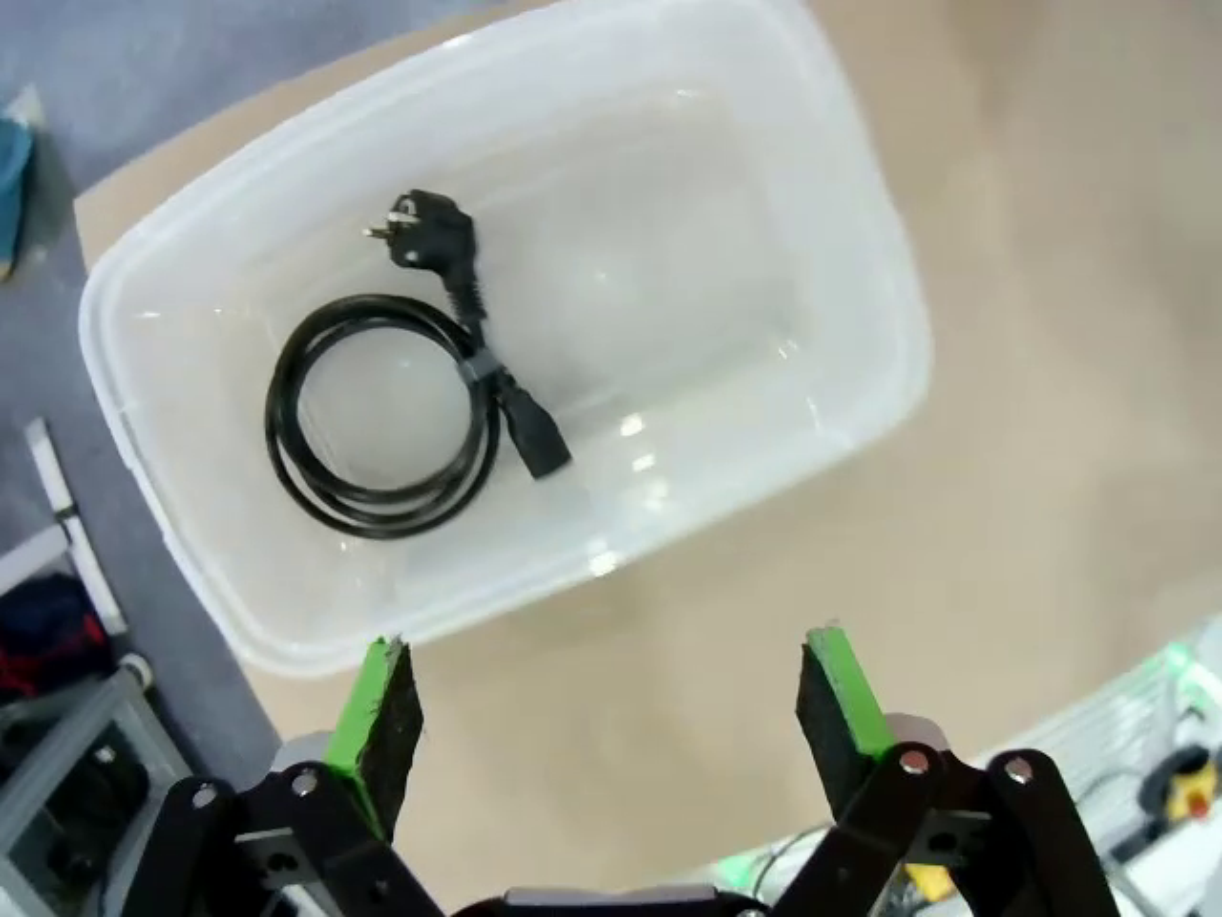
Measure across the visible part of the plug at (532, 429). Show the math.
True span: about 4.7 cm
Opposite edges: (511, 386), (552, 470)
Apparent span = sqrt((552 - 511)^2 + (470 - 386)^2) = 93 px
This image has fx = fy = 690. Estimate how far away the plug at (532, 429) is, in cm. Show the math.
Distance from the camera = focal length * true span / apparent span = 690 * 4.7 / 93 = 34.9 cm
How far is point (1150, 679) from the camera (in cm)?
69.1
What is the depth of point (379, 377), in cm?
34.9
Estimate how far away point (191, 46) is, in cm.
102.6
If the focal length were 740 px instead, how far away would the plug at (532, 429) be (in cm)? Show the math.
Distance from the camera = focal length * true span / apparent span = 740 * 4.7 / 93 = 37.4 cm
